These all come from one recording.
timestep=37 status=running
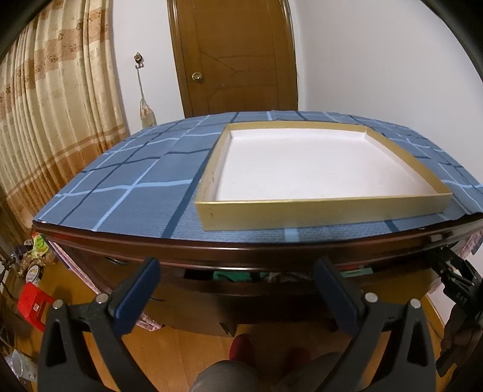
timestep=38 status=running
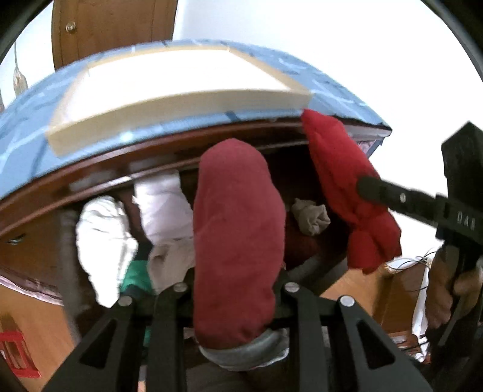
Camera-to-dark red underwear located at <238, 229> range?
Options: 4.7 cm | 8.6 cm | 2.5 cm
8.6 cm
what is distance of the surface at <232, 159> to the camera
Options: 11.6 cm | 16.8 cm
11.6 cm
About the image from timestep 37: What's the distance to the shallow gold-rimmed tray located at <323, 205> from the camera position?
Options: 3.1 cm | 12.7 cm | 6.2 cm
12.7 cm
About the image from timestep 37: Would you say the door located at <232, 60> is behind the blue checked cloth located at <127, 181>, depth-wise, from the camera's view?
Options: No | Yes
Yes
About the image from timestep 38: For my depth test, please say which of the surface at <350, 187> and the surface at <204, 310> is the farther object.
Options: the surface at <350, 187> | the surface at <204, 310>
the surface at <350, 187>
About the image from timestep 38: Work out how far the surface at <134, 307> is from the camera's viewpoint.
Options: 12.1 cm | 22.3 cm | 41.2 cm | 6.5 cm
6.5 cm
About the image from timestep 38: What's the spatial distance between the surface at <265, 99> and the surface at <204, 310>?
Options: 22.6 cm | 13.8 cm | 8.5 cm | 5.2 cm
22.6 cm
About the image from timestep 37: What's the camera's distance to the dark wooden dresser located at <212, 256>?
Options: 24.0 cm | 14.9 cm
14.9 cm
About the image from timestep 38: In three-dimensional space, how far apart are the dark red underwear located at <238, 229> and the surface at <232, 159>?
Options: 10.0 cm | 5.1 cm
5.1 cm
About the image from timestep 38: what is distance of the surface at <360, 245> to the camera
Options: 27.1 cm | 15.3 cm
15.3 cm
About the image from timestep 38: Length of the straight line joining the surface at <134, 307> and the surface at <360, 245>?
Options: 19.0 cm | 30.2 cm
19.0 cm
